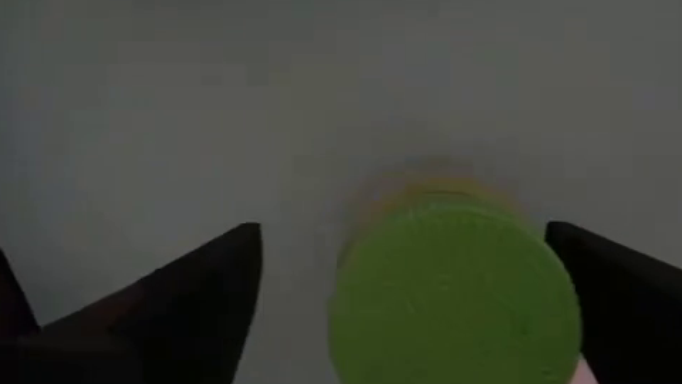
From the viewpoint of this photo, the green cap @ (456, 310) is 7.6 cm away.
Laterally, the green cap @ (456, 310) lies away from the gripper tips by 0.5 cm to the right.
